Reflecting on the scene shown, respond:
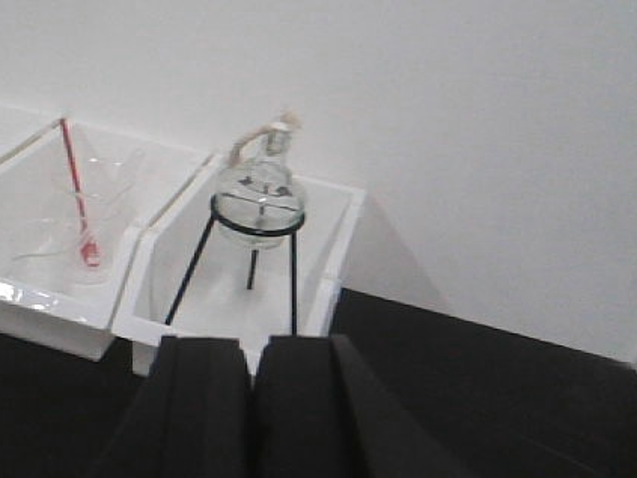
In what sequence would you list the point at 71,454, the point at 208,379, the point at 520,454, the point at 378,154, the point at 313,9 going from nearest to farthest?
the point at 208,379 < the point at 71,454 < the point at 520,454 < the point at 313,9 < the point at 378,154

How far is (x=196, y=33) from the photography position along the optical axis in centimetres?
69.0

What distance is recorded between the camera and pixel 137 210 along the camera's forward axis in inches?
28.76

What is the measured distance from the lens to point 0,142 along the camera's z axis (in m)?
0.767

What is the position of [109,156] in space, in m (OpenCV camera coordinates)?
(-0.214, -0.084, 0.744)

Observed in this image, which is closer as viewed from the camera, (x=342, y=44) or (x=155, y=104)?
(x=342, y=44)

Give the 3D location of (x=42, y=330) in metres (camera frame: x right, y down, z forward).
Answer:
(-0.225, 0.076, 0.600)

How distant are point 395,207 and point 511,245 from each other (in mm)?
114

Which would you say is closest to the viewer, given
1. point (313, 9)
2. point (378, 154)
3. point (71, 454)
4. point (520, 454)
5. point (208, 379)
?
point (208, 379)

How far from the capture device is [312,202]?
2.392 feet

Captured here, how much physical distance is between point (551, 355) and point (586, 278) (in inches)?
3.20

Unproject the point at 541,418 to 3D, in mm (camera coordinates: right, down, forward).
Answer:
(187, 151, 664)

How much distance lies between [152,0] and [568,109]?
0.388m

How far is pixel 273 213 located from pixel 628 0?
0.334 metres

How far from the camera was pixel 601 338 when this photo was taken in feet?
2.493

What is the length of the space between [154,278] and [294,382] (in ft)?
1.668

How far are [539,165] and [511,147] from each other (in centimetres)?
3.0

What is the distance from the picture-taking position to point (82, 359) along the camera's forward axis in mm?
609

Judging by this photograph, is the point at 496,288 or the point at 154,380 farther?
the point at 496,288

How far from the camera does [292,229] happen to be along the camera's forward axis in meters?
0.605

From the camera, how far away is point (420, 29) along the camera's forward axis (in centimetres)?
65.4

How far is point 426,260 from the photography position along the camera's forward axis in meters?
0.756

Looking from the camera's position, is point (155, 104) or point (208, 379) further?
point (155, 104)
